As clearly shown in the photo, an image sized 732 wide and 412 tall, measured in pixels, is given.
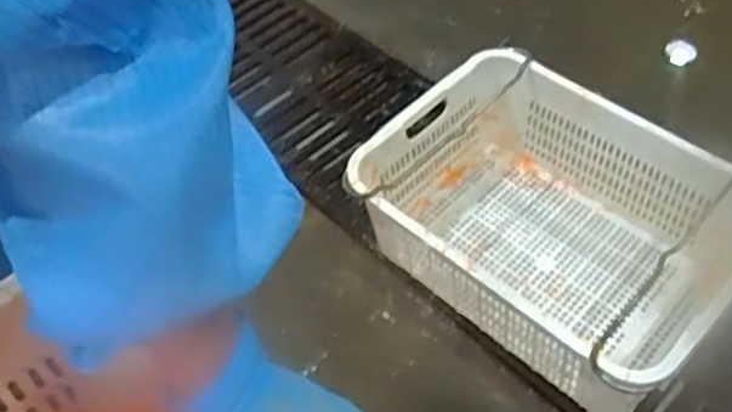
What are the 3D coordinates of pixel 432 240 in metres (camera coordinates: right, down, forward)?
(0.105, 0.052, 1.163)

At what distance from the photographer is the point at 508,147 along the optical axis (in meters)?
1.527

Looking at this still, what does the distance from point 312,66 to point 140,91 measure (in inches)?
61.08

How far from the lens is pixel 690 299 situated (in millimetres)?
1260

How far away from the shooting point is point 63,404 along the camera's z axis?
0.602 metres

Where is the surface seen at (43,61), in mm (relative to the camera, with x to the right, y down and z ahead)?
(-123, -55, 290)

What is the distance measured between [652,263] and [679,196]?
14.0 cm

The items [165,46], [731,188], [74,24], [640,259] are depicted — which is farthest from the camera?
[640,259]

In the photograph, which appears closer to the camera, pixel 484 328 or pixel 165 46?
pixel 165 46

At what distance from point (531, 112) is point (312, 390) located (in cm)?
108.7

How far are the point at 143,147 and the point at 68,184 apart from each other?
3.5cm

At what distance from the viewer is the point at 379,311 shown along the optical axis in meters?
1.350

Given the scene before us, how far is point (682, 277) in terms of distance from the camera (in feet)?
4.236

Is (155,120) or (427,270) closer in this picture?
(155,120)

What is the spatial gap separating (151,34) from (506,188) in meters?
1.249

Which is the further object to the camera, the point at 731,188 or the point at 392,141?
the point at 392,141

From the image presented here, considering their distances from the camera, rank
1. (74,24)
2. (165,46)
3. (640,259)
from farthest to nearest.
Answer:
(640,259)
(165,46)
(74,24)

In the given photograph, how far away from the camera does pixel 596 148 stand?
137.7 centimetres

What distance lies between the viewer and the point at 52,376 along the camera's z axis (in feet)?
1.908

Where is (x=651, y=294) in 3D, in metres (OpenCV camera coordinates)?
(0.500, 0.155, 1.299)

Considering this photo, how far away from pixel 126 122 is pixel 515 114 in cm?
123.6

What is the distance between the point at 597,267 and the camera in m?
1.354

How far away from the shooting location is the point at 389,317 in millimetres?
1345
